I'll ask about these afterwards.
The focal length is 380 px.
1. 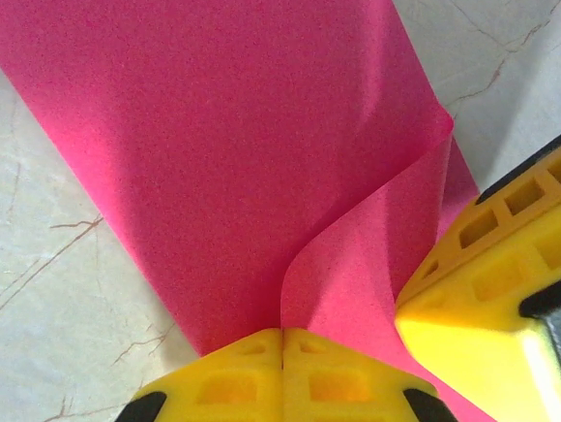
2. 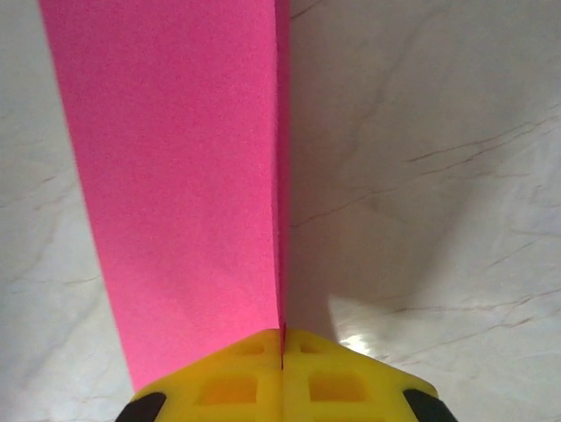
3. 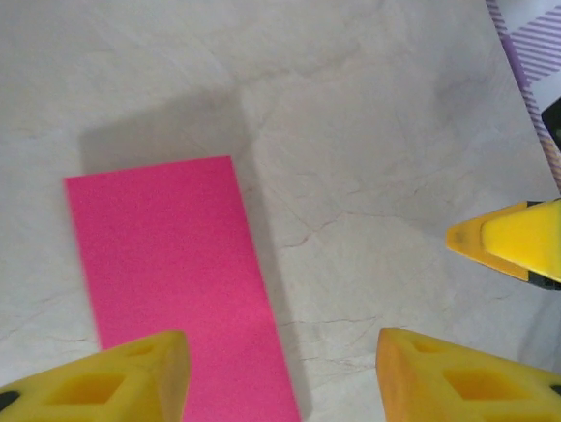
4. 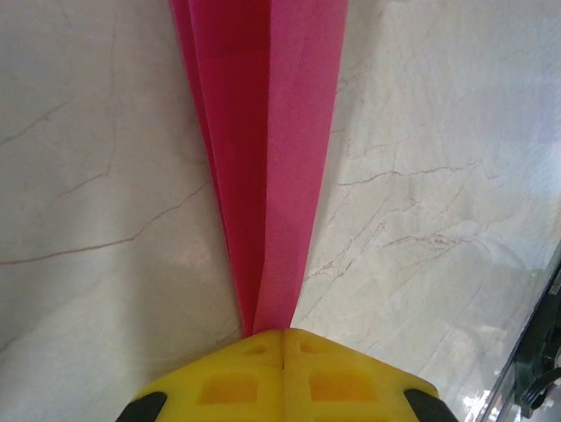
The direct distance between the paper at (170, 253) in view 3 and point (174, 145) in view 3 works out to 68 mm.
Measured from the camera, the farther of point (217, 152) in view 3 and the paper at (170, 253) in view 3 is point (217, 152) in view 3.
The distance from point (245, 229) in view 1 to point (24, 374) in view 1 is 54 mm.
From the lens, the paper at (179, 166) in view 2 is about 117 mm away.
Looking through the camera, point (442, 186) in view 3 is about 380 mm away.
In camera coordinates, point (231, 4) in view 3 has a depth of 289 mm.
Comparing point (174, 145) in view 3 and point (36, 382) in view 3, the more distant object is point (174, 145) in view 3.
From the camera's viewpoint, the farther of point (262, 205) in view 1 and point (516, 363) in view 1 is point (262, 205) in view 1.
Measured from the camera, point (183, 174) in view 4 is 71 mm away.
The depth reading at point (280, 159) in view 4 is 85 mm.
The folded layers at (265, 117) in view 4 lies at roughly 80 mm from the camera.
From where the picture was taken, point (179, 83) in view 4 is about 67 mm away.
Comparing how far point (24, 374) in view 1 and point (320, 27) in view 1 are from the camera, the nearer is point (24, 374) in view 1.
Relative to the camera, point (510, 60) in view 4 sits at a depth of 183 mm.
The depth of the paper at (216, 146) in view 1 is 88 mm.
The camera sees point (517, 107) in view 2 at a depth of 92 mm.
